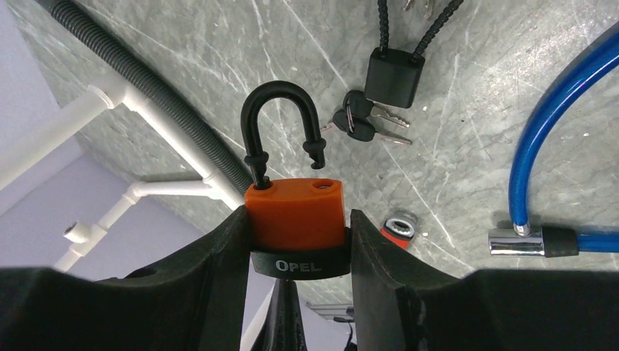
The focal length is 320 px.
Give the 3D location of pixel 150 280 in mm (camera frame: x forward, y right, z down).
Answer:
(62, -33, 21)

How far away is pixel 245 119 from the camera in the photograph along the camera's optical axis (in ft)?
0.41

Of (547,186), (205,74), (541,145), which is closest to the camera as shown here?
(541,145)

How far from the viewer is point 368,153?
0.29 metres

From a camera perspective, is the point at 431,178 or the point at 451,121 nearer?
the point at 451,121

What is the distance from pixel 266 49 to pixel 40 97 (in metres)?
0.54

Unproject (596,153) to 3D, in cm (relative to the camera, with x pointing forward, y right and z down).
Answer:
(19.7, 17.7, -1.3)

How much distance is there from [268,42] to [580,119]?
0.22 meters

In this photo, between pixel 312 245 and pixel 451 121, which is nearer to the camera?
pixel 312 245

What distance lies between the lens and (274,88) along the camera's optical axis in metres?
0.12

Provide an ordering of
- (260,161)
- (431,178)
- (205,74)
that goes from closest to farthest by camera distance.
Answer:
(260,161)
(431,178)
(205,74)

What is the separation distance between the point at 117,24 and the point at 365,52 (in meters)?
0.27

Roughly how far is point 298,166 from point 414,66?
20.0 cm

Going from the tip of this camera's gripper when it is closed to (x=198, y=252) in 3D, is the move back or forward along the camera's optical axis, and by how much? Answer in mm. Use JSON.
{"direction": "back", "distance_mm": 60}

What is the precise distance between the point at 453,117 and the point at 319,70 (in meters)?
0.11

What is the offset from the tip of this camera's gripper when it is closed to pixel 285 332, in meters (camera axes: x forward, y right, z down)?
(0.018, -0.010, 0.065)

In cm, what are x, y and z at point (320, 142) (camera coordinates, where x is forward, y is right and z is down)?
(13.5, 0.2, -1.3)

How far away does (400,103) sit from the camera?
8.31 inches

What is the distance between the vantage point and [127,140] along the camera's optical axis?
566 mm

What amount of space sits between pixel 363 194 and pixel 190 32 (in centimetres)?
23.2

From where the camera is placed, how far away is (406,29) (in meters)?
0.19

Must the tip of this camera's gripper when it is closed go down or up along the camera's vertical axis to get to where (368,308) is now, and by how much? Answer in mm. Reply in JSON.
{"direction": "down", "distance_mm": 18}

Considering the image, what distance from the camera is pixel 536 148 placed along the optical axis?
0.660ft

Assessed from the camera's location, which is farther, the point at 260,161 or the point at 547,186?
the point at 547,186

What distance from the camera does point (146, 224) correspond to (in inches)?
31.04

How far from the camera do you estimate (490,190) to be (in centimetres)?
25.9

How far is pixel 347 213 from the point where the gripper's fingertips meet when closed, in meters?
0.24
